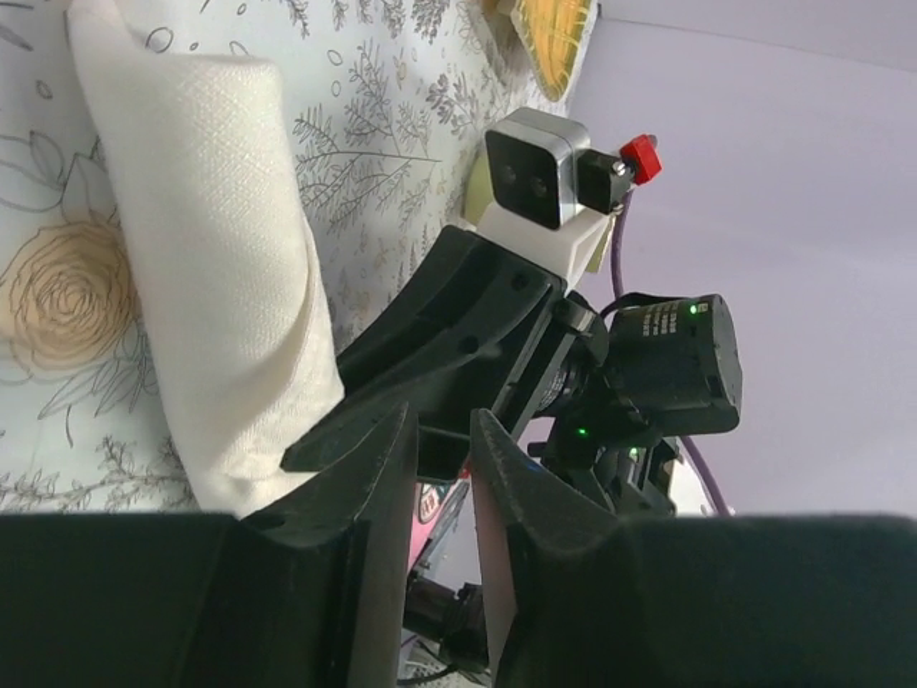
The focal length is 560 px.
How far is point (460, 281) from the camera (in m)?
0.243
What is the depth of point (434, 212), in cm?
37.7
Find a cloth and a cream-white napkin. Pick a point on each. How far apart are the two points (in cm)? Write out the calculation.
Cloth: pixel (396, 85), depth ≈ 26.8 cm
Cream-white napkin: pixel (218, 235), depth ≈ 13.0 cm
Difference in the image plane ≈ 10.4 cm
Depth difference = 26.8 - 13.0 = 13.8 cm
Straight-line distance = sqrt(difference in the image plane^2 + depth difference^2) = sqrt(10.4^2 + 13.8^2) = 17.3 cm
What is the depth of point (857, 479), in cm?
76.9
